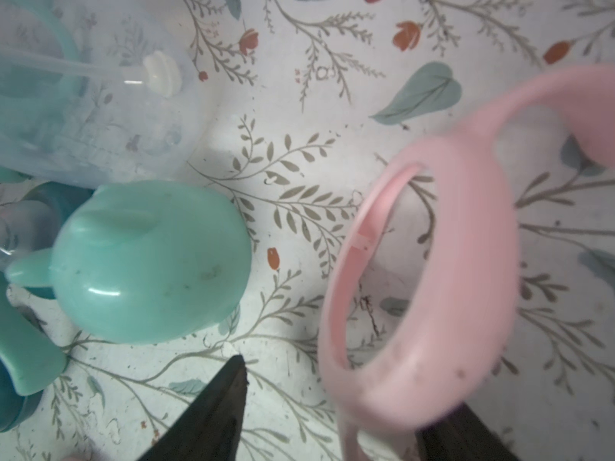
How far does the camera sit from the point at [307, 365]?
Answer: 113 mm
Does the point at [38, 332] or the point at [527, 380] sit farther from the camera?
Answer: the point at [38, 332]
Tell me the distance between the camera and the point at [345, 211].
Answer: 109 mm
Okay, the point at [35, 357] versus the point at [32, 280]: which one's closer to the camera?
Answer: the point at [32, 280]
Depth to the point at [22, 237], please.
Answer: 152 mm
